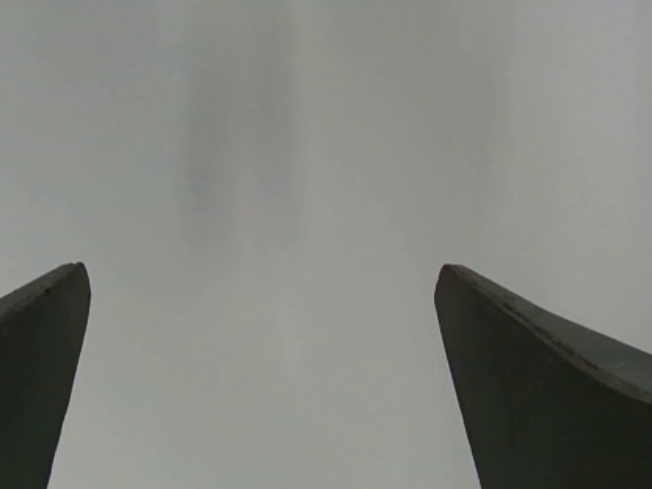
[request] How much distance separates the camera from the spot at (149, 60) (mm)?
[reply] I'd estimate 299 millimetres.
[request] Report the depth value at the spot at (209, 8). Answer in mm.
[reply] Somewhere near 296 millimetres.
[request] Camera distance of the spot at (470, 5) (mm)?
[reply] I'd say 302 millimetres.
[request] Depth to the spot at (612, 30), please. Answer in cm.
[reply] 30.7 centimetres, roughly.
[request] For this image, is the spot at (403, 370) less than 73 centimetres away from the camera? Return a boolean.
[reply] True
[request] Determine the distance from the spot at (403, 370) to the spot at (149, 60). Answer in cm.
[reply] Just about 20.7 centimetres.
